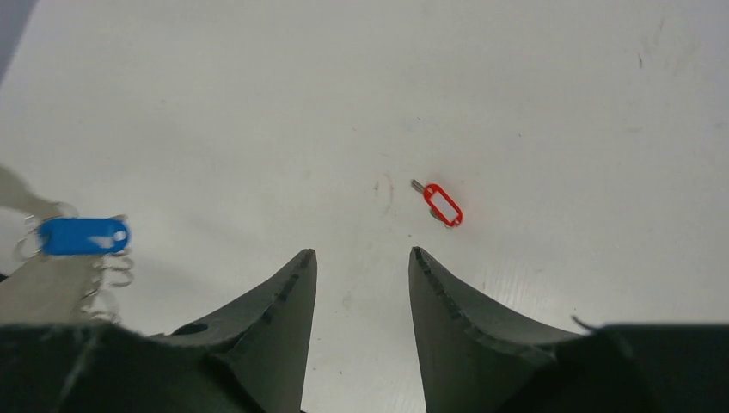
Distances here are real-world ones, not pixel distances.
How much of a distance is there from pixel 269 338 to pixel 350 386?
319 mm

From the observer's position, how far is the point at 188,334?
69mm

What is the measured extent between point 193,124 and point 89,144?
0.159 m

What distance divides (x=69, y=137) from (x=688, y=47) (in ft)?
2.362

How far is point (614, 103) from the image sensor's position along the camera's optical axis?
346 mm

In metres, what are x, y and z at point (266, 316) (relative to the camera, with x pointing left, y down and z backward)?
(0.022, 0.023, -0.081)

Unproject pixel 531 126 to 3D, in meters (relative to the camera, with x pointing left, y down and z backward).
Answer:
(-0.163, -0.081, -0.360)

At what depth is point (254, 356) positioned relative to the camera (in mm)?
64

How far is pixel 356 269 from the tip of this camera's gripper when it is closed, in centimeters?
23.0

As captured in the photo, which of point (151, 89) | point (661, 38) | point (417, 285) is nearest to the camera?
point (417, 285)

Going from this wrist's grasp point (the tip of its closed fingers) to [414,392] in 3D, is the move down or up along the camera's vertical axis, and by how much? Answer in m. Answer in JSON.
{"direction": "down", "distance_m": 0.152}

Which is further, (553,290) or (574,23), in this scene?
(574,23)

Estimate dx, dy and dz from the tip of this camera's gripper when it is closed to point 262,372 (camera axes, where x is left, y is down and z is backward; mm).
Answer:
(18, 13, 80)

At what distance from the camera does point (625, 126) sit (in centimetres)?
34.0

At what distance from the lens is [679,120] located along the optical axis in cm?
33.1

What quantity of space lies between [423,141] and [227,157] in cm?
22.8

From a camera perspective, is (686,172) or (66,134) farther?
(66,134)

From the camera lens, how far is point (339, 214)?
390mm

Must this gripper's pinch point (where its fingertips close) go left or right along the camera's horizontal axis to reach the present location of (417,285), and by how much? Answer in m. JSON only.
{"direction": "right", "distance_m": 0.018}

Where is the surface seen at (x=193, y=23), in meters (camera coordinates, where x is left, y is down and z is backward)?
(0.225, -0.244, -0.484)

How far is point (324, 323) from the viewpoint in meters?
0.373

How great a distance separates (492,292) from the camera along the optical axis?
0.342 metres

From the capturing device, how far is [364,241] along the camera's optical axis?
379 mm

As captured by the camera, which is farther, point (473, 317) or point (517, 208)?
point (517, 208)

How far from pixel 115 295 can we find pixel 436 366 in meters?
0.472

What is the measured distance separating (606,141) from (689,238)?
0.106 meters

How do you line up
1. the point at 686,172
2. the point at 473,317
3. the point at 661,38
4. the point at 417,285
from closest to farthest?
the point at 473,317 → the point at 417,285 → the point at 686,172 → the point at 661,38
